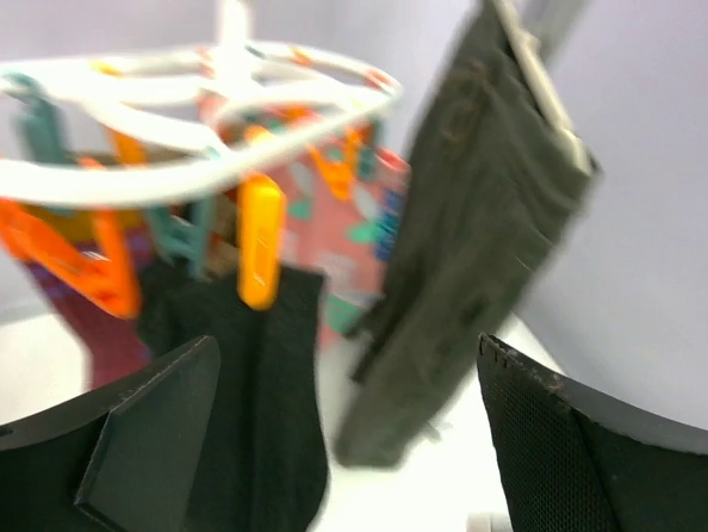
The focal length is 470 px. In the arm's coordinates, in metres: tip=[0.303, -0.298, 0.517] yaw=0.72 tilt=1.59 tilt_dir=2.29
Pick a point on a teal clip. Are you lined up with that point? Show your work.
Teal clip: pixel (38, 125)
Spot straight below the gripper: below the image
Offset right in the image ≈ -0.150 m
Offset up in the image ≈ 0.125 m
Image right, in the arm's axes = (cos(yaw), sin(yaw)) = (cos(0.72), sin(0.72)) = (0.752, 0.659)
Image up, in the arm's axes = (-sin(yaw), cos(yaw)) = (-0.659, 0.752)
Move = offset right · image right + offset up · image up = -0.150 · (0.752, 0.659) + 0.125 · (-0.659, 0.752) = (-0.195, -0.005) m
New position = tip + move = (0.303, -0.298) + (-0.195, -0.005) = (0.108, -0.303) m
Distance to move = √((-0.195)² + (-0.005)²) = 0.195 m
Lined up (within 0.02 m)? 0.195 ≥ 0.02, so no
